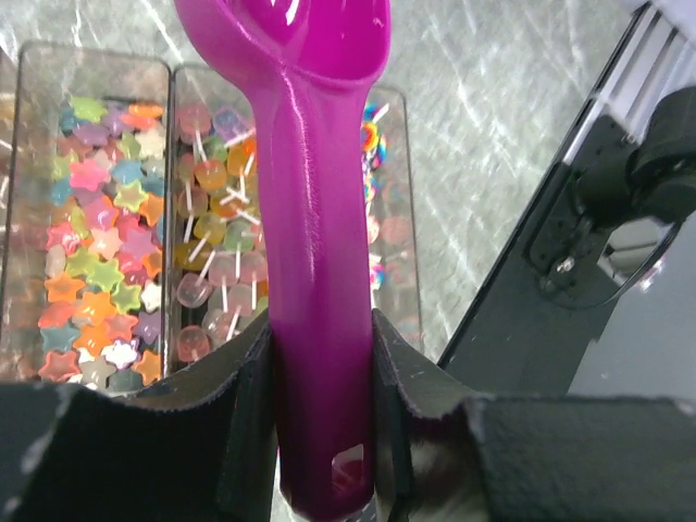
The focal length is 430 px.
**Question:** Please tell me the depth of the spot at pixel [678, 250] as seen from the camera. (Unit: cm) Reply in plain English.
**Answer:** Measured from the camera, the spot at pixel [678, 250] is 45.6 centimetres away.

**Question:** Which is farther out, the spot at pixel [624, 121] or the spot at pixel [536, 370]? Reply in plain English.
**Answer:** Of the spot at pixel [624, 121] and the spot at pixel [536, 370], the one sitting further away is the spot at pixel [624, 121].

**Question:** Depth estimate for the spot at pixel [429, 273], please. (Unit: cm) Reply in plain English.
**Answer:** From where the picture was taken, the spot at pixel [429, 273] is about 35.9 centimetres away.

**Question:** quick q: the spot at pixel [471, 137] farther from cam than the spot at pixel [61, 70]? Write 1 for yes and 0 for no.
**Answer:** 1

